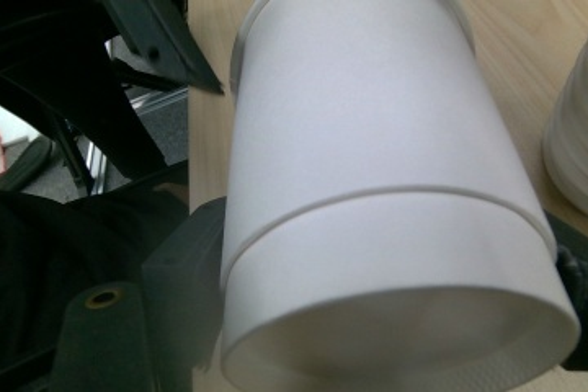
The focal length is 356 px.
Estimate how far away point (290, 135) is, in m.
0.065
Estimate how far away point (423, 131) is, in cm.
6.2
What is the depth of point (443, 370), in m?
0.080
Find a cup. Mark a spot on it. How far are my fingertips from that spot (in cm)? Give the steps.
Where the fingertips would meet: pixel (360, 216), depth ≈ 11.2 cm
Cup: pixel (380, 164), depth ≈ 5.8 cm
Ahead = object depth − fingertip depth = 5.8 − 11.2 = -5.4 cm
Right of the fingertips ≈ -0.1 cm
Down from the fingertips ≈ -1.2 cm
Total distance = √(ahead² + right² + down²) = √((-5.4)² + (-0.1)² + (-1.2)²) = 5.5 cm
